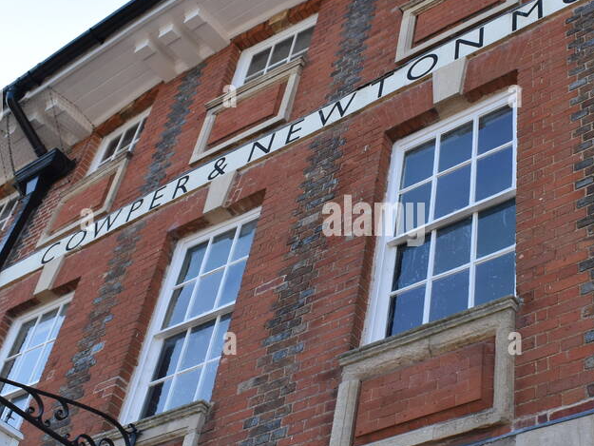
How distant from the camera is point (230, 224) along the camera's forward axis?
30.8ft

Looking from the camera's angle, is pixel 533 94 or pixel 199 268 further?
pixel 199 268

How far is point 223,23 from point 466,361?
7.37 meters

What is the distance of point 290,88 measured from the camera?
10218mm

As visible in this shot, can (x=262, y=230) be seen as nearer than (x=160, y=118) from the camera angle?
Yes

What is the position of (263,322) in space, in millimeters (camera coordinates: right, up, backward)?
(-262, -795, -7670)

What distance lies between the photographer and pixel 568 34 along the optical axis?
765 cm

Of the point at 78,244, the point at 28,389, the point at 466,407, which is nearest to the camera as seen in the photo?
the point at 466,407

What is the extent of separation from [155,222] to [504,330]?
16.7 ft

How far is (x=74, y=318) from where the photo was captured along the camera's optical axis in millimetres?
9911

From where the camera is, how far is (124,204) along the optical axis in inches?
429

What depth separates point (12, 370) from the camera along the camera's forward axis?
10648mm

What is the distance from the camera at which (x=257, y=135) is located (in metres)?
10.0

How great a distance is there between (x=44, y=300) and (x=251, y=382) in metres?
4.51

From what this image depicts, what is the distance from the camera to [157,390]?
27.7ft

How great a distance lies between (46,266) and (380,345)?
5.79 metres

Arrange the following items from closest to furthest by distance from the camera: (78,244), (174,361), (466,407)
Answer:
(466,407) → (174,361) → (78,244)

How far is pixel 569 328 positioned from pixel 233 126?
5656 millimetres

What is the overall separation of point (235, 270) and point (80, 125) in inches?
211

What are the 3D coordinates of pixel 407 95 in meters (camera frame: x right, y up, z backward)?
(0.98, 1.13, -8.54)

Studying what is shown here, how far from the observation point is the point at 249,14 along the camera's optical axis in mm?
12012

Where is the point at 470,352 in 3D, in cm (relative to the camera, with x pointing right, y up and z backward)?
(110, -82, -598)

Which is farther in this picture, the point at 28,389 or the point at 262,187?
the point at 262,187
